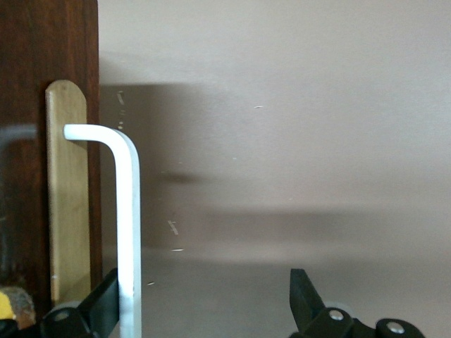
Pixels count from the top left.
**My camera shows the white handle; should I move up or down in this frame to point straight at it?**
Up.

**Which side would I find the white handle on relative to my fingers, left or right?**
Left.

